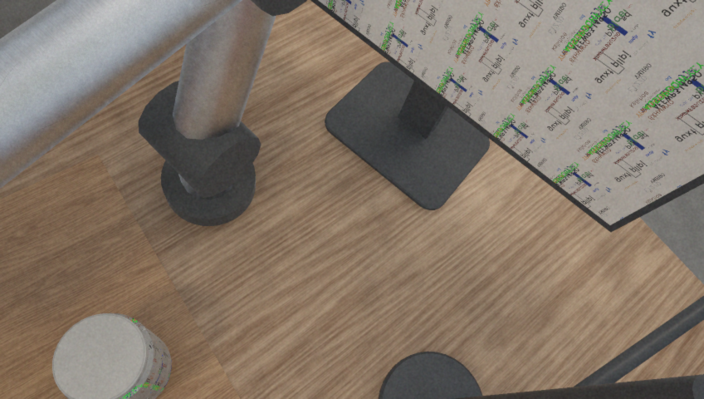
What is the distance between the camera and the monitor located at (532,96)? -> 57.5 cm
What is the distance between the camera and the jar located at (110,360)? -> 48.0 cm
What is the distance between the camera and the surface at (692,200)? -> 190.0 cm
